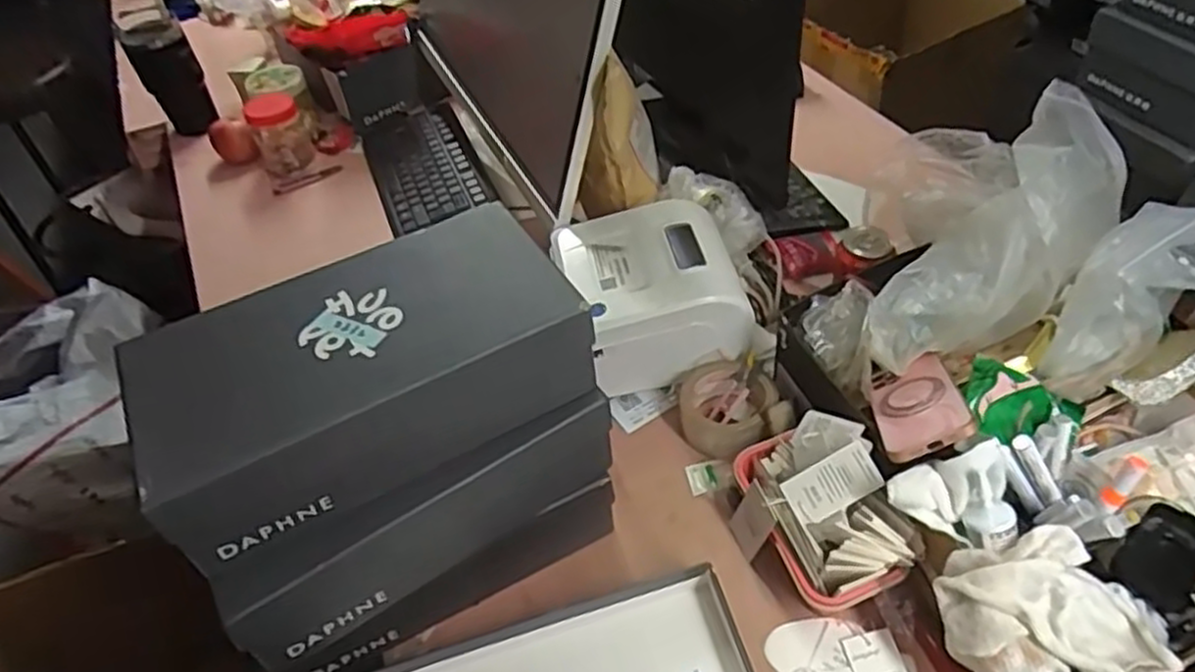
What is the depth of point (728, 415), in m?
0.778
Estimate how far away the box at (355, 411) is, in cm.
57.2
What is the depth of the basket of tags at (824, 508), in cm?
67.1
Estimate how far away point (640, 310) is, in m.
0.784
